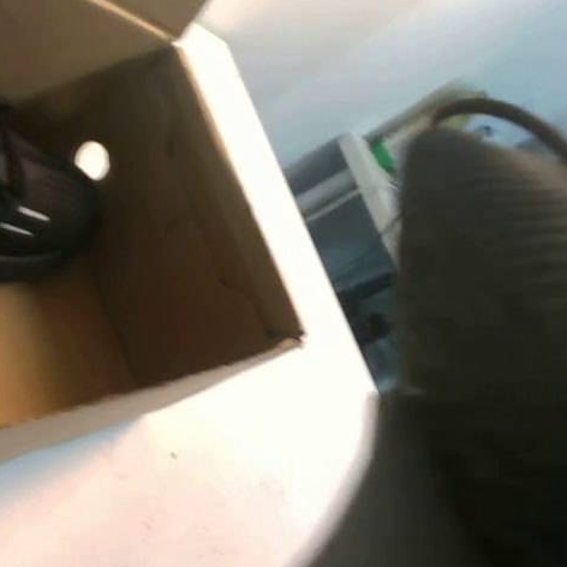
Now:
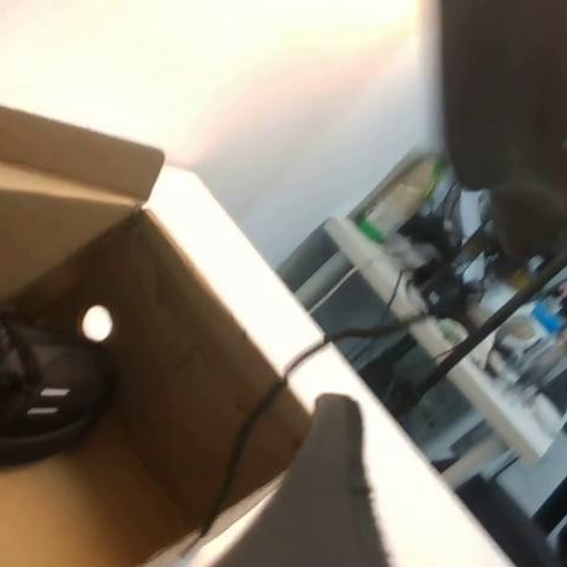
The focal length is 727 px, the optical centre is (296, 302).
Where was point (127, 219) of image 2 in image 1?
[154, 53]
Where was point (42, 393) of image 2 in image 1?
[19, 210]
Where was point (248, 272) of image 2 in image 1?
[255, 159]
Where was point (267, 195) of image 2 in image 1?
[293, 87]
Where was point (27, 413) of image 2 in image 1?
out of view
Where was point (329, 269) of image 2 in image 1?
[333, 184]
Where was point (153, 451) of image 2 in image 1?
[121, 306]
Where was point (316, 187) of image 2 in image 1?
[344, 95]
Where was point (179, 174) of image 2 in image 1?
[210, 36]
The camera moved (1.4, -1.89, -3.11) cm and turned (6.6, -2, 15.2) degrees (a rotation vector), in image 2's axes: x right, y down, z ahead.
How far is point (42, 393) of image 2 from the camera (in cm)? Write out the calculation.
In image 1: (19, 210)
Lens distortion: small
Without the rotation = (19, 210) rotated by (-6.6, 2, -15.2) degrees = (45, 365)
Disparity in y = 365 - 393 = -28 px
Pixels from centre = 365 - 302 = 63 px
Depth = (focal length * move down - pixels from centre * move ahead) / disparity = (727 * (-1.89) - 63 * (-3.11)) / (-28) = (-1374.03 - (-195.93)) / (-28) = -1178.1 / (-28) = 42.1 cm
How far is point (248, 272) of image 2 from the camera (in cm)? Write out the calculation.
In image 1: (255, 159)
Lens distortion: small
Without the rotation = (255, 159) rotated by (-6.6, 2, -15.2) degrees = (256, 256)
Disparity in y = 256 - 272 = -16 px
Pixels from centre = 256 - 302 = -46 px
Depth = (focal length * move down - pixels from centre * move ahead) / disparity = (727 * (-1.89) - (-46) * (-3.11)) / (-16) = (-1374.03 - 143.06) / (-16) = -1517.09 / (-16) = 94.8 cm
